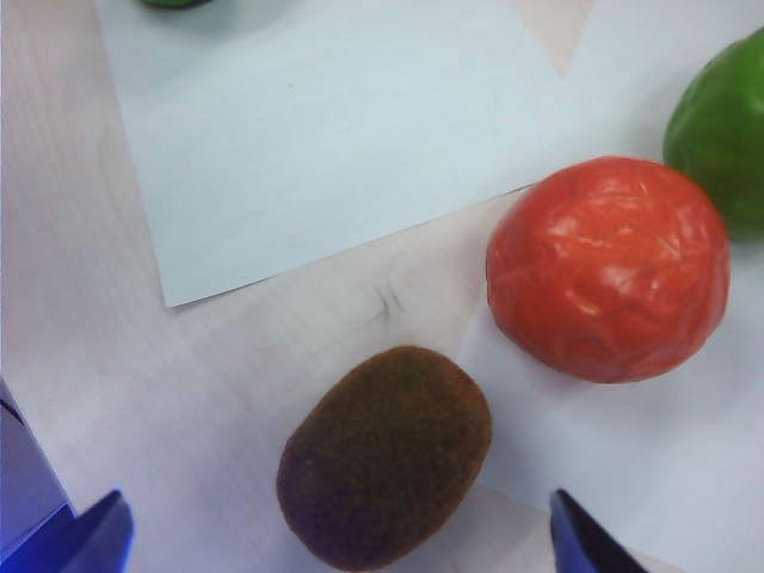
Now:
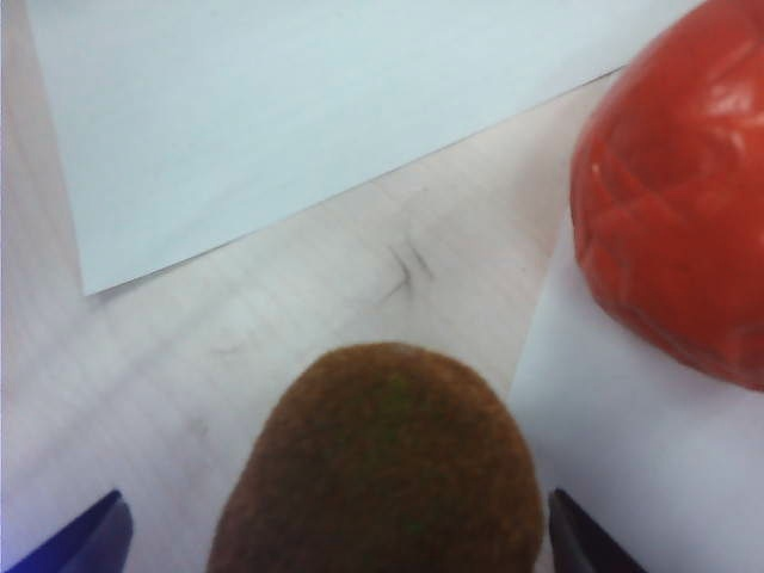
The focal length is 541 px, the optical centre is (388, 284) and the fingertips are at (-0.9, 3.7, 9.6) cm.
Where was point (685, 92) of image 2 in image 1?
[537, 220]
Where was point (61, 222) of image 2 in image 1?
[146, 256]
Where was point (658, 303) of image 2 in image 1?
[523, 324]
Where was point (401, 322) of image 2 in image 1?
[380, 336]
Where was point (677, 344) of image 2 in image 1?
[534, 347]
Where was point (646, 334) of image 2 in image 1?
[521, 344]
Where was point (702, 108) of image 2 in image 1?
[543, 229]
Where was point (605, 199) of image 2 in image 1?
[501, 270]
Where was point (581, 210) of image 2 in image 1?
[490, 275]
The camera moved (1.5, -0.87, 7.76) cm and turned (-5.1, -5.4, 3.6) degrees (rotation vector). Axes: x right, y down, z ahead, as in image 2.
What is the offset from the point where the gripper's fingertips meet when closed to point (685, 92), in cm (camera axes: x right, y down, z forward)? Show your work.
Same point in image 1: (537, 220)
Lens distortion: small
Without the rotation = (537, 220) rotated by (5.1, 5.4, -3.6) degrees = (590, 156)
Shift in x = 590 - 685 = -95 px
Pixels from centre = 590 - 388 = 202 px
Depth = (focal length * move right - pixels from centre * move ahead) / shift = (541 * 1.5 - 202 * 7.76) / (-95) = (811.5 - 1567.52) / (-95) = -756.02 / (-95) = 8.0 cm
Right of the camera = (x - centre x) * depth / focal length = (685 - 388) * 8.0 / 541 = 4.4 cm
Down from the camera = (y - centre y) * depth / focal length = (92 - 284) * 8.0 / 541 = -2.8 cm
Offset = (right, down, depth) - fingertips = (4.4, -2.8, 8.0) - (-0.9, 3.7, 9.6) = (5.3, -6.5, -1.6) cm
Would the fingertips close on that exact spot? no
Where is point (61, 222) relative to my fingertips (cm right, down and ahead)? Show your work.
Same point in image 1: (146, 256)
Lens distortion: small
Without the rotation = (146, 256) rotated by (5.1, 5.4, -3.6) degrees = (201, 223)
Shift in x = 201 - 61 = 140 px
Pixels from centre = 201 - 388 = -187 px
Depth = (focal length * move right - pixels from centre * move ahead) / shift = (541 * 1.5 - (-187) * 7.76) / 140 = (811.5 - (-1451.12)) / 140 = 2262.62 / 140 = 16.2 cm
Right of the camera = (x - centre x) * depth / focal length = (61 - 388) * 16.2 / 541 = -9.8 cm
Down from the camera = (y - centre y) * depth / focal length = (222 - 284) * 16.2 / 541 = -1.9 cm
Offset = (right, down, depth) - fingertips = (-9.8, -1.9, 16.2) - (-0.9, 3.7, 9.6) = (-8.9, -5.6, 6.6) cm
Would the fingertips close on that exact spot? no
